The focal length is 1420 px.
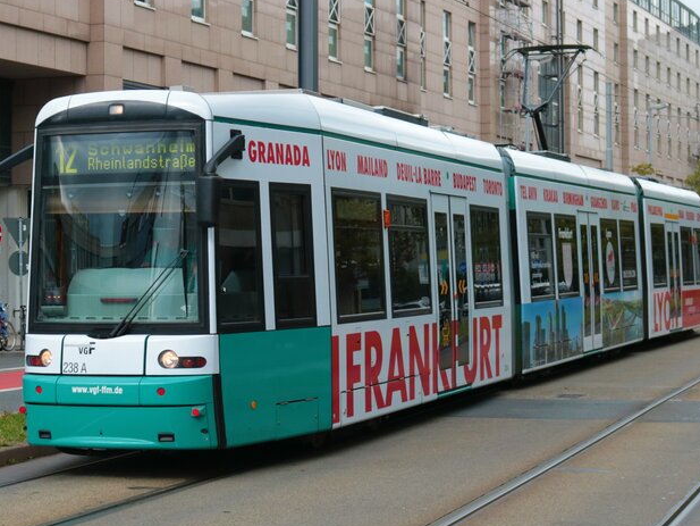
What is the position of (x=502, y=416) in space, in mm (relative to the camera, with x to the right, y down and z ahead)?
(1794, 1806, 16847)

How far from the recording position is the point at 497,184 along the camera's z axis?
18.5m

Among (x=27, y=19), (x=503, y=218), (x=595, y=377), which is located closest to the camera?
(x=503, y=218)

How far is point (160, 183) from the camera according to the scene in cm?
1155

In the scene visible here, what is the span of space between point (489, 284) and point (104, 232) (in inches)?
284

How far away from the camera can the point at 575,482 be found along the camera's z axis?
1164cm

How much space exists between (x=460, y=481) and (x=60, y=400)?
333 centimetres

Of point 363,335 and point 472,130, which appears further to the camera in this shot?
point 472,130

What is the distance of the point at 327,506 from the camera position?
10.5 m

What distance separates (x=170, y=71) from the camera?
134 feet

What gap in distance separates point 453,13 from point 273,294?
50.8m

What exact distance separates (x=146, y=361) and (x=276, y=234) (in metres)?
1.69

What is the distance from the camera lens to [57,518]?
9914 mm

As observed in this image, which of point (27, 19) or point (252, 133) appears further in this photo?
point (27, 19)

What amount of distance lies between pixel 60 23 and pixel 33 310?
88.3 ft

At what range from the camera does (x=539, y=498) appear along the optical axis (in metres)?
10.9

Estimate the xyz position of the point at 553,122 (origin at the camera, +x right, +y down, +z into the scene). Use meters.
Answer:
(10.08, -6.98, 70.64)

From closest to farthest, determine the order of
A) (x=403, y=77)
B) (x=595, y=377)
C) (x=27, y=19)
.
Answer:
(x=595, y=377)
(x=27, y=19)
(x=403, y=77)

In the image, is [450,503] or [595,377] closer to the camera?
[450,503]

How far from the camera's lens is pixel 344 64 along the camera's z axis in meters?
50.4

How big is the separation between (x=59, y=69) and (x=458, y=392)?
78.5ft

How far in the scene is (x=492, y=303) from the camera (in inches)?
705

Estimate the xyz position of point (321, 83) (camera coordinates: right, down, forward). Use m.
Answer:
(-0.95, -6.03, 47.81)
